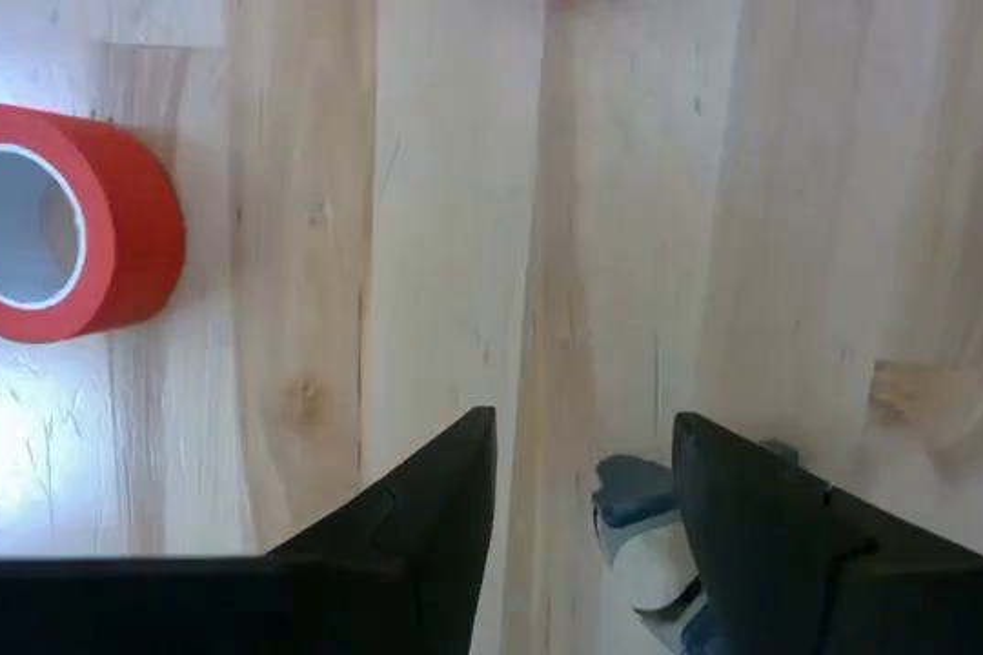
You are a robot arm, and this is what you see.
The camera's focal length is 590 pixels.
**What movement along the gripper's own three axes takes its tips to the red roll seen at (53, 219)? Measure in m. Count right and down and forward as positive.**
-0.155, -0.027, 0.081

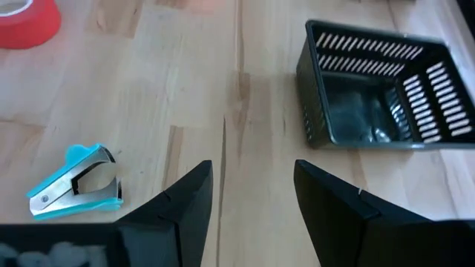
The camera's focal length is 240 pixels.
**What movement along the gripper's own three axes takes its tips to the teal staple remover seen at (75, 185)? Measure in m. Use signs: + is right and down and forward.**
-0.116, 0.032, 0.039

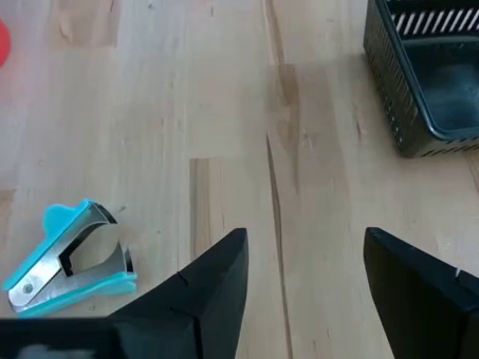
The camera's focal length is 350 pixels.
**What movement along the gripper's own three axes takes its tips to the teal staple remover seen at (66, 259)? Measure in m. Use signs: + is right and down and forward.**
-0.108, 0.029, 0.038

